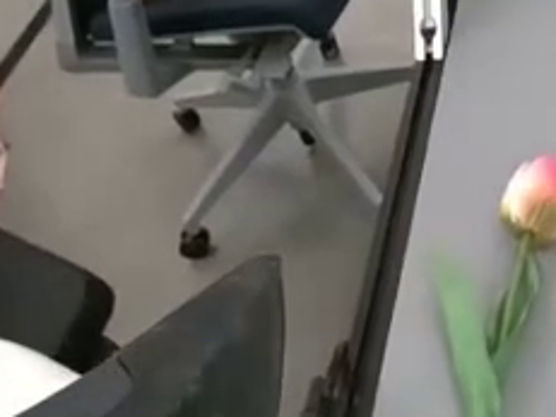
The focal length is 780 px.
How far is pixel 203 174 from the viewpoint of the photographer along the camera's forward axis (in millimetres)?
1824

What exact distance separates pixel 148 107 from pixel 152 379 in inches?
80.28

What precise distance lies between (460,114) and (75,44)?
39.22 inches

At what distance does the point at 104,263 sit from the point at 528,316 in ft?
4.819

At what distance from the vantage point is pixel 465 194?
1.403ft

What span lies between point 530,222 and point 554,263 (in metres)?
0.024

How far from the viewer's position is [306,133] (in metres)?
1.743

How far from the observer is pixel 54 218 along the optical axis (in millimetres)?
1908

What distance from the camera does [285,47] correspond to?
4.341ft

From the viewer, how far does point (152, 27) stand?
1275 millimetres

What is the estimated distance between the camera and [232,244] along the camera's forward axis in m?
1.661

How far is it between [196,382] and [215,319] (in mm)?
15

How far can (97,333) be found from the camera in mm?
755

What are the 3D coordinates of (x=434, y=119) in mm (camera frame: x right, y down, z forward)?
(97, -55, 473)

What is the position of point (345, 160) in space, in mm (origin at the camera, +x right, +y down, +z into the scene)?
(146, -104, 1645)

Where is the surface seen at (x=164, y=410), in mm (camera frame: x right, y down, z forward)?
(-9, 16, 66)

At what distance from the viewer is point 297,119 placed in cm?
162.2
